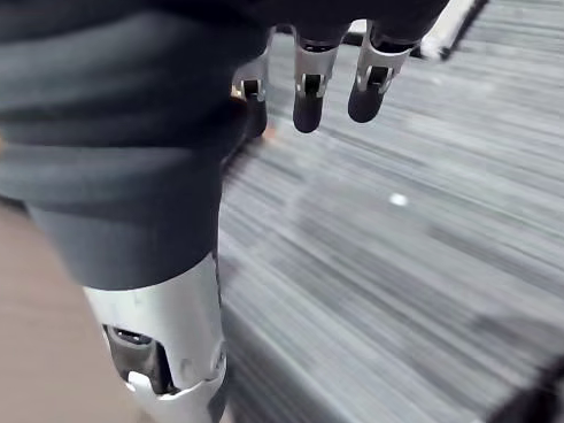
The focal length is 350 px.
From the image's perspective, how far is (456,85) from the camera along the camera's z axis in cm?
70.9

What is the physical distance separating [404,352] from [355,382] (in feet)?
0.314

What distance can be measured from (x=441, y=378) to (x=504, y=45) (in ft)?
2.056

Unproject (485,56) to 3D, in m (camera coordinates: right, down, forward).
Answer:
(0.398, -0.305, 0.707)

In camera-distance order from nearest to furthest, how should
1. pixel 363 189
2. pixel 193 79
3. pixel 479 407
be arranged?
pixel 193 79 → pixel 479 407 → pixel 363 189

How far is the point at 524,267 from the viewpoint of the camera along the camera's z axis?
0.561m

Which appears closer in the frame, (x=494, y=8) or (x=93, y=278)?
(x=93, y=278)

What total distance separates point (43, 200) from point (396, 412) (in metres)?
0.629

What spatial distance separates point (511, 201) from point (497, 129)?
14.1 cm

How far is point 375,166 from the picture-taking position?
0.717 metres

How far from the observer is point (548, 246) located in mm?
559

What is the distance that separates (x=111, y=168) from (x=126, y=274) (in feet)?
0.076

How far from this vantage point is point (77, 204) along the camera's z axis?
5.5 cm

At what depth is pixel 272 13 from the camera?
5.8cm

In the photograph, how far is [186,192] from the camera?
6.1cm

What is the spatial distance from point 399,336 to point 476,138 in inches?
15.01

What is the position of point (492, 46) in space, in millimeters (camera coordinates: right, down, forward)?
(413, -326, 708)

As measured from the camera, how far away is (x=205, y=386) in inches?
3.34

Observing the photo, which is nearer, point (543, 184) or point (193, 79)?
point (193, 79)

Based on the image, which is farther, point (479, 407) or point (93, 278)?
point (479, 407)

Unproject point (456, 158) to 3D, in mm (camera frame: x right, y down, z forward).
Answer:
(319, -99, 660)

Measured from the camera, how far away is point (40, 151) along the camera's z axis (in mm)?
52

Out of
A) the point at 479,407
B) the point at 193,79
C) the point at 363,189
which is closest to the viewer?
the point at 193,79
